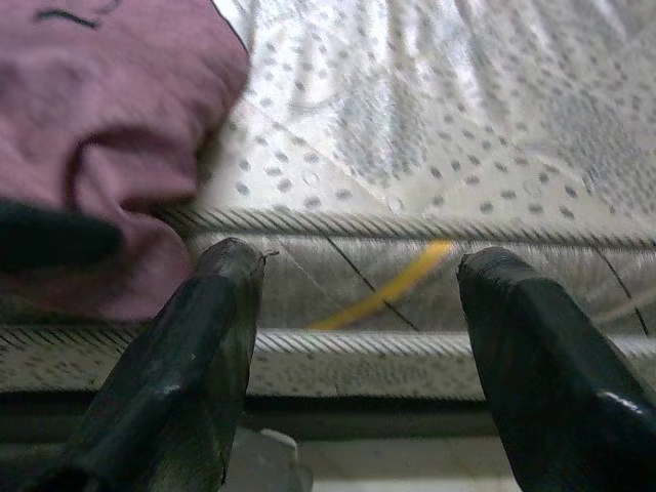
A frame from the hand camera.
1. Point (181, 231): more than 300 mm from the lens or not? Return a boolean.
False
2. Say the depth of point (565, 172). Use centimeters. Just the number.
25.4
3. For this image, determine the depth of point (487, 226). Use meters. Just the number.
0.224
